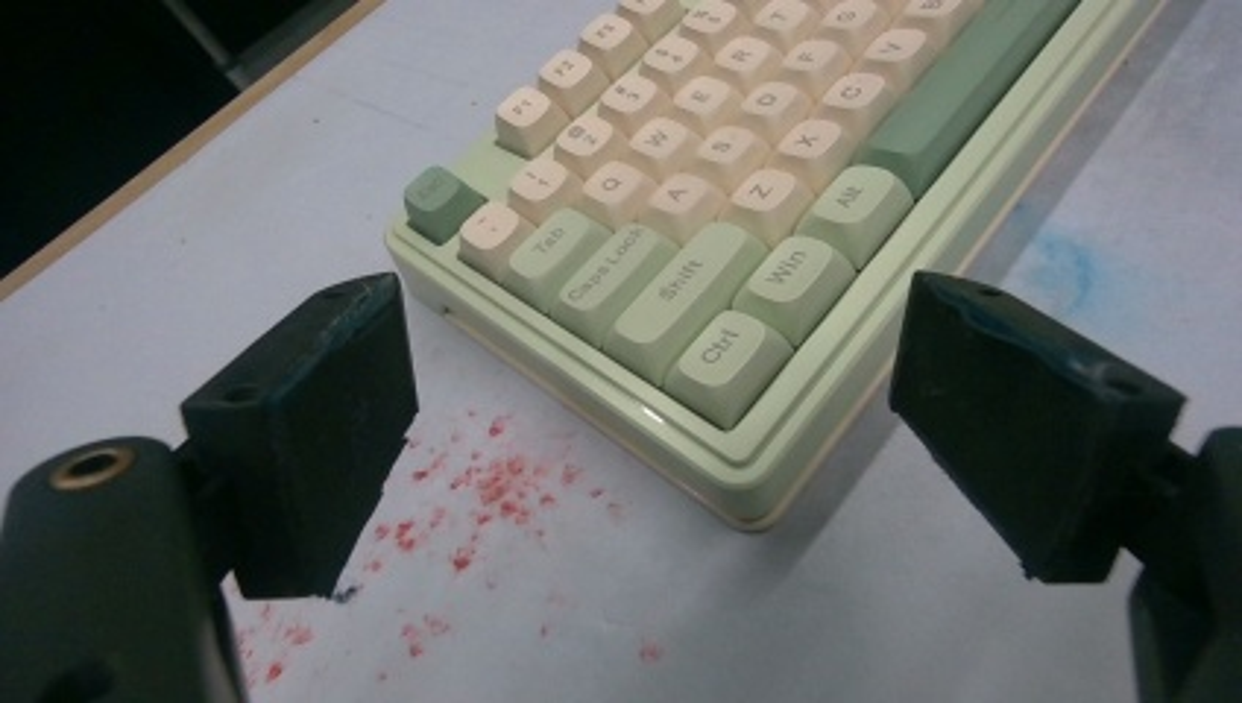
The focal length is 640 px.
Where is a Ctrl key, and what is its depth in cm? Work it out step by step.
Pixel: (722, 373)
Endpoints: (693, 409), (763, 322)
Size in the image = sqrt((763 - 693)^2 + (409 - 322)^2) = 112 px
True size: about 2.2 cm
Distance = focal length * true size / size in the image = 640 * 2.2 / 112 = 12.6 cm
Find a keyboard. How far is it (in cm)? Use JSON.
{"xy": [757, 153], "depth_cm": 15.9}
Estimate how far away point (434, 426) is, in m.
0.181
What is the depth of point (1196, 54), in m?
0.166
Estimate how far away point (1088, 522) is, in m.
0.071
